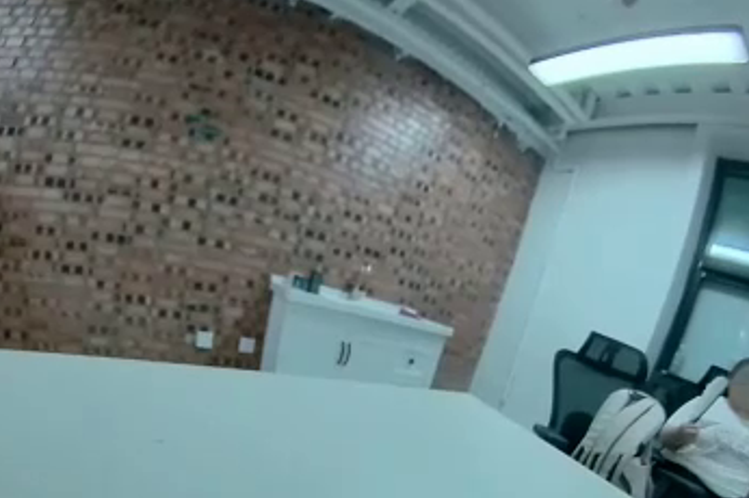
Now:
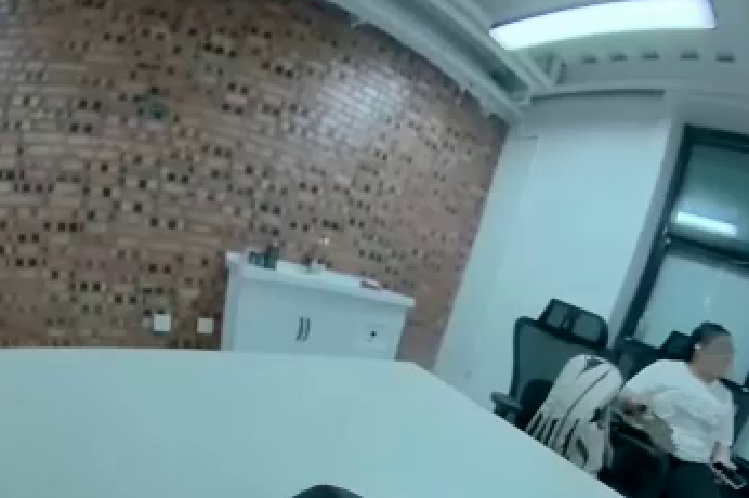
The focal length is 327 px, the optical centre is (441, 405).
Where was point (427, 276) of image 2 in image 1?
[463, 306]
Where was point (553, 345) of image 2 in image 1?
[592, 378]
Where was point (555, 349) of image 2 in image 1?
[594, 382]
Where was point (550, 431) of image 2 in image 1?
[593, 465]
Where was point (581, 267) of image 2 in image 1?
[616, 300]
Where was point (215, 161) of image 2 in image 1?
[263, 185]
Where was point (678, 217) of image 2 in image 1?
[712, 250]
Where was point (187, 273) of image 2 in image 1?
[231, 293]
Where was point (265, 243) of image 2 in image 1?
[308, 268]
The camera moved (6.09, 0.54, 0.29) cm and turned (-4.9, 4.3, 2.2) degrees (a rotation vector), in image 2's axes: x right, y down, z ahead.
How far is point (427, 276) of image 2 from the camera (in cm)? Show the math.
Match in image 1: (463, 306)
Lens distortion: small
With the camera's turn undone = (463, 306) rotated by (4.9, -4.3, -2.2) degrees = (434, 274)
Disparity in x = 434 - 427 = 7 px, too small to triangulate
Depth ≈ 247.6 cm
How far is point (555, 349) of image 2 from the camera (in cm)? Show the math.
Match in image 1: (594, 382)
Lens distortion: too large to triangulate
Depth ≈ 139.1 cm
